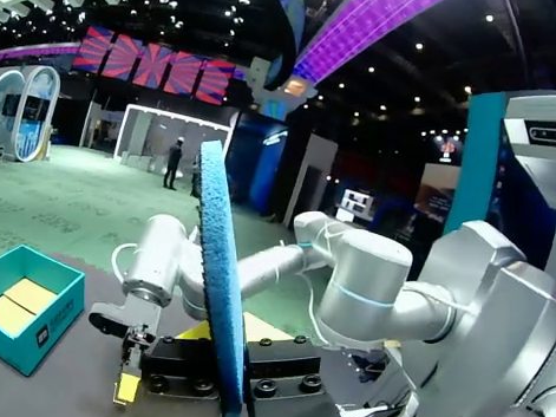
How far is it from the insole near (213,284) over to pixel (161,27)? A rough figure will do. 7.8 m
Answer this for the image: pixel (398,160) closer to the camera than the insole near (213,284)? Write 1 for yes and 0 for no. 0
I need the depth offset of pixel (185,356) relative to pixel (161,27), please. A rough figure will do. -5.0 m
